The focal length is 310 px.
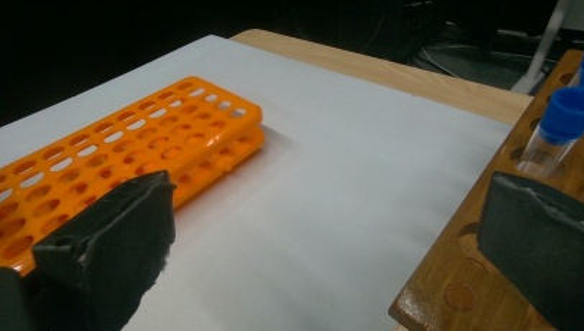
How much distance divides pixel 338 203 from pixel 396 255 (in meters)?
0.060

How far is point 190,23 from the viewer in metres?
1.172

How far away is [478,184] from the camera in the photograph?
14.2 centimetres

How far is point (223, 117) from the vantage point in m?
0.279

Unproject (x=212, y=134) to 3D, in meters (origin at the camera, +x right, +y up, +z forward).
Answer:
(-0.067, 0.026, 0.262)

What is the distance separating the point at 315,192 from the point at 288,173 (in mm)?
35

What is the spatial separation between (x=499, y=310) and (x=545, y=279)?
0.155 ft

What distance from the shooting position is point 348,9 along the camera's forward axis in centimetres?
138.2

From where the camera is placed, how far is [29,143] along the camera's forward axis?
0.375 metres

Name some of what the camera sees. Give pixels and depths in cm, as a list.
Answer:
- blue-capped tube [564,114]: 11.7 cm
- wooden rack [450,281]: 11.3 cm
- orange rack [120,153]: 25.7 cm

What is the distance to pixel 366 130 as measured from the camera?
0.318 meters

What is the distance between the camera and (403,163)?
0.910 feet

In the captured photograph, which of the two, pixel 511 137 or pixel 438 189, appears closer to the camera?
pixel 511 137

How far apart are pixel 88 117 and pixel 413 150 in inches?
15.68

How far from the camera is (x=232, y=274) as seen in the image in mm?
219

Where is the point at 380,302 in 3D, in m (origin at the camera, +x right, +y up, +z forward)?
(0.055, -0.085, 0.193)

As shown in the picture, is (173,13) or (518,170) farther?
(173,13)

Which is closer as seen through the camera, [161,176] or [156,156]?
[161,176]
